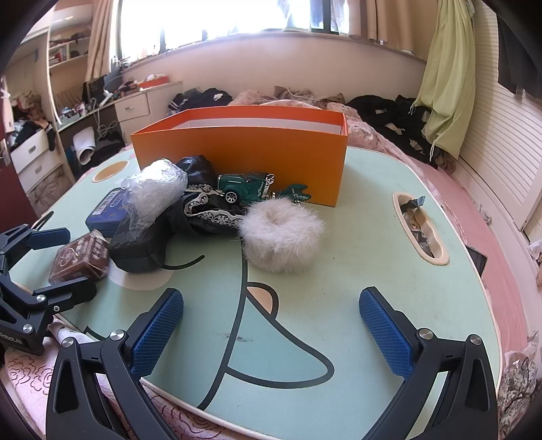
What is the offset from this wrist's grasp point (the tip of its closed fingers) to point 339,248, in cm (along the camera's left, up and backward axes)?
(-5.9, 2.1, -4.3)

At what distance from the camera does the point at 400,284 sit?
0.148 meters

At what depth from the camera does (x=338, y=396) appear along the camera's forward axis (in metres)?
0.080

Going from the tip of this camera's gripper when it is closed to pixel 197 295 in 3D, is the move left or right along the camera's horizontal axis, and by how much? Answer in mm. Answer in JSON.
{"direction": "left", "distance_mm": 46}

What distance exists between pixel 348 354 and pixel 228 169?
0.618 ft

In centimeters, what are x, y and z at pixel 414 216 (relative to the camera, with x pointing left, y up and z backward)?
(-18.6, 1.8, -22.2)

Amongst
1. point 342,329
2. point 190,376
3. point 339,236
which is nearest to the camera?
point 190,376

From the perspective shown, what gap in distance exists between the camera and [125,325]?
0.101 m

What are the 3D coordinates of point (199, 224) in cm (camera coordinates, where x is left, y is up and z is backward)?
(5.1, 0.4, -14.6)

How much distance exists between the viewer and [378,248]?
0.589ft

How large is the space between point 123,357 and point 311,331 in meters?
0.098

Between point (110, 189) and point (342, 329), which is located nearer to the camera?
point (342, 329)

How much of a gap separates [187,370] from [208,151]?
18.5cm

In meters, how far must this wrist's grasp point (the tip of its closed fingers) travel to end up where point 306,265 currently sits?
0.034

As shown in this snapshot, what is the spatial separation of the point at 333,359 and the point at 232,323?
62 mm

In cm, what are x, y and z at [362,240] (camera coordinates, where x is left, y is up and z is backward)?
(-8.8, -1.0, -18.5)

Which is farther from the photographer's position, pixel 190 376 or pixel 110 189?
pixel 110 189

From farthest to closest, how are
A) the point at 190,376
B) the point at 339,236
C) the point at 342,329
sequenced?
the point at 339,236, the point at 342,329, the point at 190,376

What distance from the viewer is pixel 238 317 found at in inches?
4.47

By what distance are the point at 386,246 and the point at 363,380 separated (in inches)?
5.27

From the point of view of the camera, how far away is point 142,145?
200 mm

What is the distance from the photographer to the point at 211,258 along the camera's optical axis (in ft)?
0.481

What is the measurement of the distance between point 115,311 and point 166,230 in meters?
0.074

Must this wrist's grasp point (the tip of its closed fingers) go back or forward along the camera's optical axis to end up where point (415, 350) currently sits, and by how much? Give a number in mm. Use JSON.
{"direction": "back", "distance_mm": 75}

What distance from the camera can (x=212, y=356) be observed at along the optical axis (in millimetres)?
93

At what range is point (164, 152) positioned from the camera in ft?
0.656

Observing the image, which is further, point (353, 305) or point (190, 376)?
point (353, 305)
